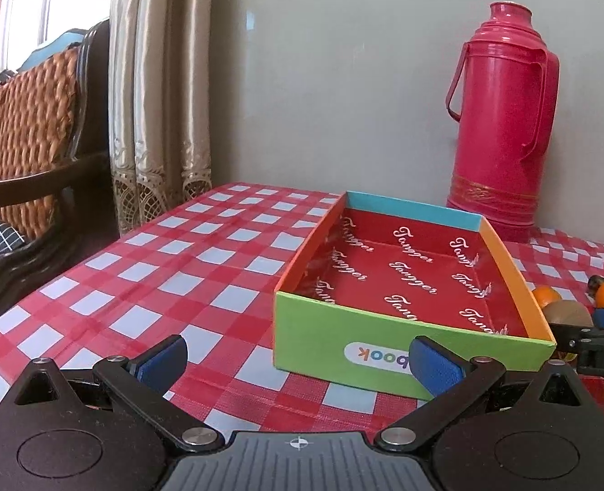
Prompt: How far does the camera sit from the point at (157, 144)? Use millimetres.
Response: 563 mm.

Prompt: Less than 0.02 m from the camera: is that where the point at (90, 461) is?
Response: No.

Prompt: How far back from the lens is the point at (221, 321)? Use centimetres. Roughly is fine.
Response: 25 cm.

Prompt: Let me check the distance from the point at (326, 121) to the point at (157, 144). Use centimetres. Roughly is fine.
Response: 31 cm.

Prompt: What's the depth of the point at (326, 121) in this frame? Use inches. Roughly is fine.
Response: 24 in.

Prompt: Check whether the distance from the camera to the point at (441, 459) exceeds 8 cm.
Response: No.

